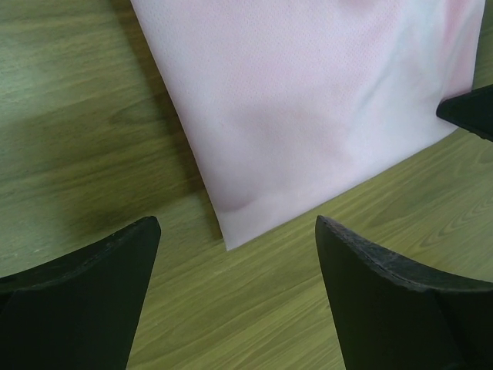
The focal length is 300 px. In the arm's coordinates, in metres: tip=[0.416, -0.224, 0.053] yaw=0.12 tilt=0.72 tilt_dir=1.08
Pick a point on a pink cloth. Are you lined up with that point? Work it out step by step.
Pink cloth: pixel (302, 96)
Where the gripper would land if it went straight down: (216, 204)
Gap right in the image ≈ 0.050 m
Gap up in the image ≈ 0.058 m
Image right, in the arm's axes = (cos(yaw), sin(yaw)) = (cos(0.12), sin(0.12)) = (0.993, 0.120)
Image up, in the arm's axes = (-sin(yaw), cos(yaw)) = (-0.120, 0.993)
Move = gap right * image right + gap up * image up = 0.050 * (0.993, 0.120) + 0.058 * (-0.120, 0.993) = (0.043, 0.064) m
Target = tip + move = (0.416, -0.224) + (0.043, 0.064) = (0.459, -0.160) m
Length of the move = sqrt(0.043^2 + 0.064^2) = 0.077 m
Lined up (within 0.02 m)? 0.077 >= 0.02, so no
